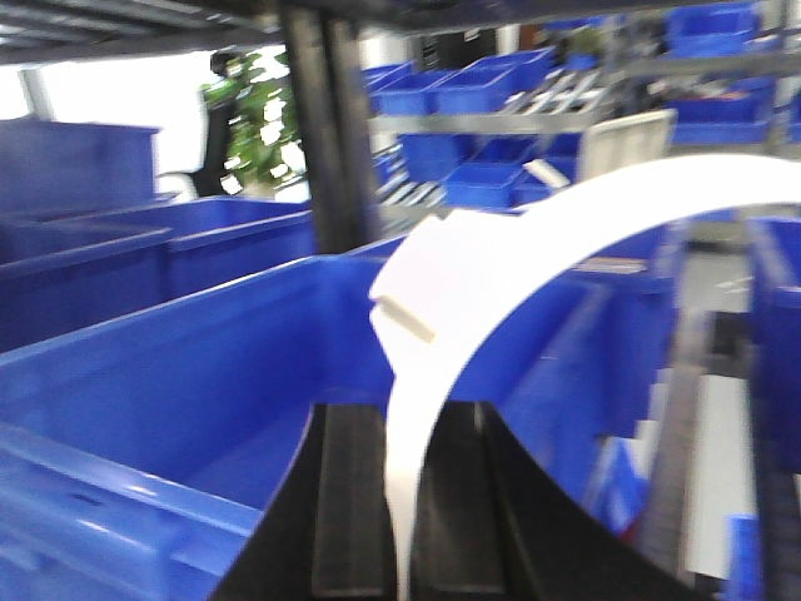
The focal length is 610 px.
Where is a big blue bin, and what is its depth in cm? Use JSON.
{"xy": [56, 165], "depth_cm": 98.9}
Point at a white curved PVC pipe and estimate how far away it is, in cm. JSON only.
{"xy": [463, 269], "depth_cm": 11.0}
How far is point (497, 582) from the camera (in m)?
0.07
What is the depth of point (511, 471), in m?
0.09
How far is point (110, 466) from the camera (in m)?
0.26
